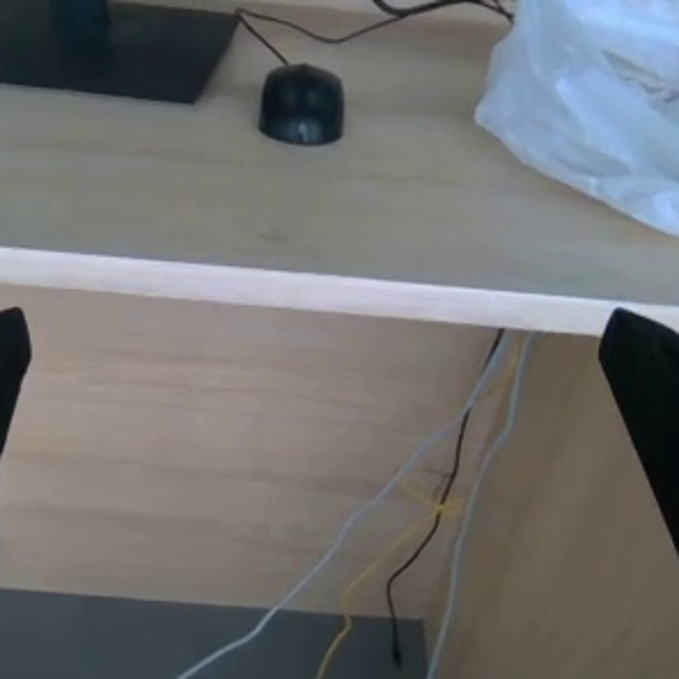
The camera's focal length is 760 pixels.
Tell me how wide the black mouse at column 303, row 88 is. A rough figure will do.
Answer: 5 centimetres
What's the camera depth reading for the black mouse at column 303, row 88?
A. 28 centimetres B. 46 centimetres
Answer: B. 46 centimetres
